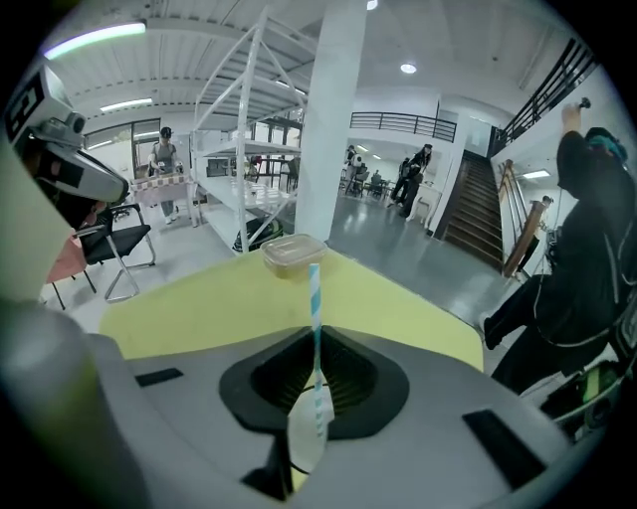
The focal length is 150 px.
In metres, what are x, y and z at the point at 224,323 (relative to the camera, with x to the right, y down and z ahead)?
(-0.165, 0.123, 0.229)

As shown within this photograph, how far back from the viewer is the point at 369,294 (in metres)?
0.335

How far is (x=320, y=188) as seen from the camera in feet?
3.518

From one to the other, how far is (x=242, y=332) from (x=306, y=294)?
146 mm

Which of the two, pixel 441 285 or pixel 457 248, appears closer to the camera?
pixel 441 285

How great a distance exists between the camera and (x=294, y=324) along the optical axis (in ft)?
0.824

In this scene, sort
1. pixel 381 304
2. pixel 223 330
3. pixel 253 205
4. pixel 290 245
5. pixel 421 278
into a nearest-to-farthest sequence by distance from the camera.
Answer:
pixel 223 330 → pixel 381 304 → pixel 290 245 → pixel 253 205 → pixel 421 278

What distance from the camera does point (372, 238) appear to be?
172.3cm

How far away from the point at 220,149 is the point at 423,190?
3161mm

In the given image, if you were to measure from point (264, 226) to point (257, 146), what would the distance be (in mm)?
574

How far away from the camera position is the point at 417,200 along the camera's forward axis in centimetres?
250.4

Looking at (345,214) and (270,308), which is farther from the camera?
(345,214)

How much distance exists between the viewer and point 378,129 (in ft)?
15.514

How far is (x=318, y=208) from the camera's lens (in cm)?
115.9

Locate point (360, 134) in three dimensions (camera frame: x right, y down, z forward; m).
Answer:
(1.811, -5.009, 5.170)

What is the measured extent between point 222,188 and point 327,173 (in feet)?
4.076

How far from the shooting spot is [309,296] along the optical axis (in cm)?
31.2

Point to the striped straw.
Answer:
(316, 297)
